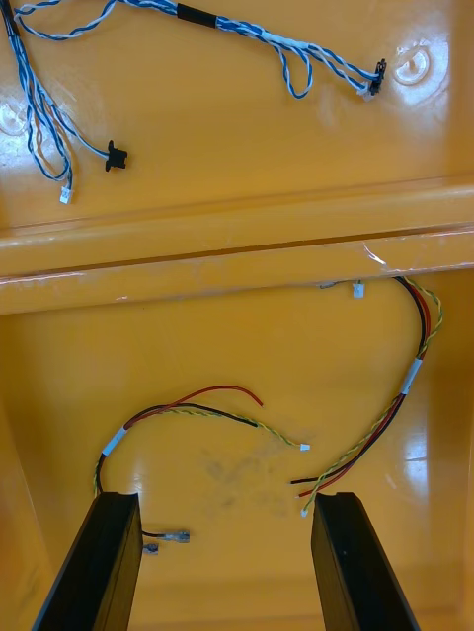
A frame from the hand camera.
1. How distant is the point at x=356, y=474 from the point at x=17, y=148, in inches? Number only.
11.2
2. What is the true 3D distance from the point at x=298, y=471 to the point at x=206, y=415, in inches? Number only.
2.9
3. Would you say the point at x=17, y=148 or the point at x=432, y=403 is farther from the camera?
point at x=432, y=403
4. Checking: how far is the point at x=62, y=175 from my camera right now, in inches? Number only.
8.2
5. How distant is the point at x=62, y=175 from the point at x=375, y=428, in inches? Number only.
9.4
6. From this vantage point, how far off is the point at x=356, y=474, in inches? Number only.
10.2
